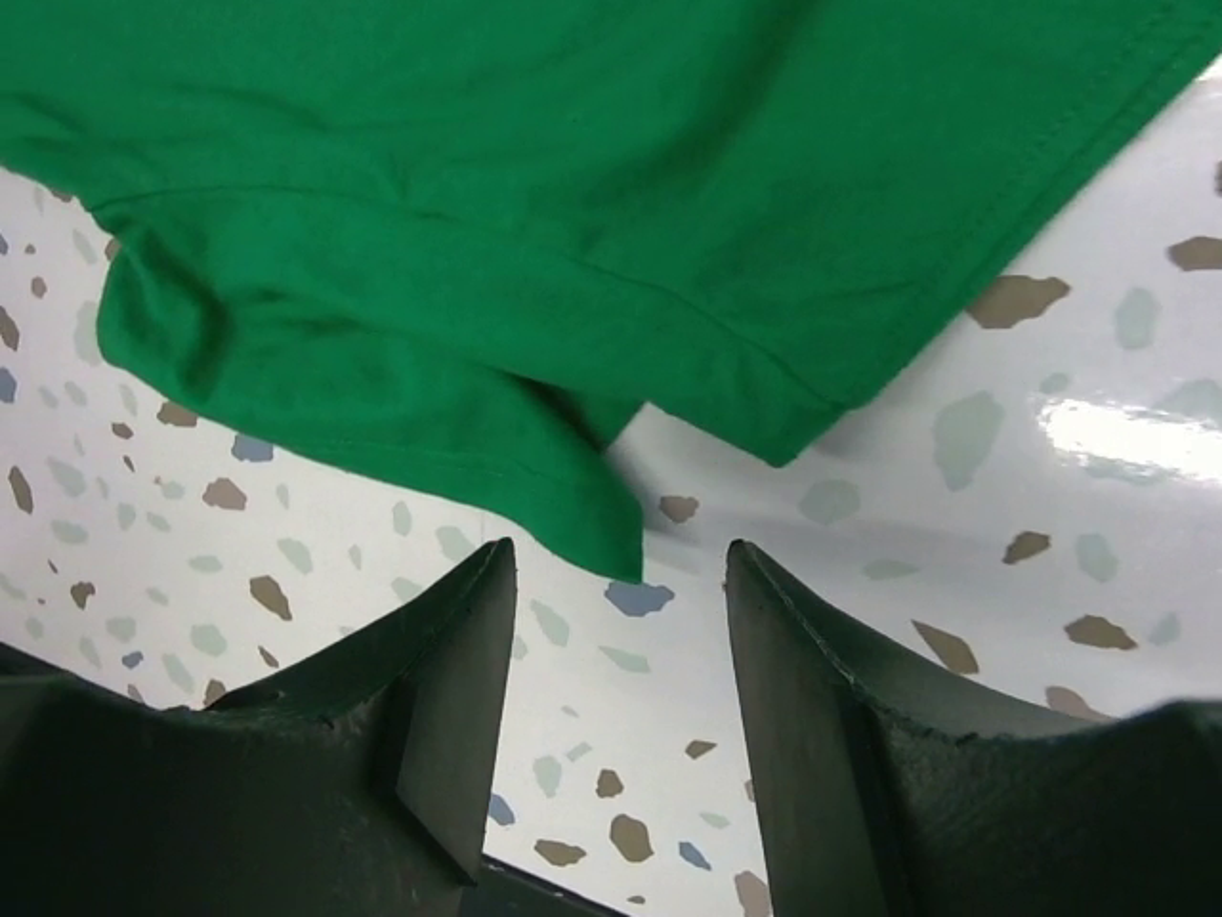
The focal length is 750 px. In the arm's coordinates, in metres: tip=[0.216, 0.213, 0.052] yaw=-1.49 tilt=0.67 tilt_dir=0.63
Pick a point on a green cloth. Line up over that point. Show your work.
Green cloth: at (430, 234)
Spot straight below the gripper: (688, 492)
Gap right in the picture ≈ -0.063 m
Gap up in the picture ≈ 0.062 m
Picture right, in the arm's axes = (cos(yaw), sin(yaw)) = (cos(-1.49), sin(-1.49)) = (0.081, -0.997)
Picture up, in the arm's axes = (-sin(yaw), cos(yaw)) = (0.997, 0.081)
Move = gap right · picture right + gap up · picture up = -0.063 · (0.081, -0.997) + 0.062 · (0.997, 0.081) = (0.057, 0.068) m
Goal = tip + move = (0.216, 0.213) + (0.057, 0.068) = (0.273, 0.281) m
Distance to move = √(0.057² + 0.068²) = 0.089 m
Already lined up (within 0.02 m)? 0.089 ≥ 0.02, so no
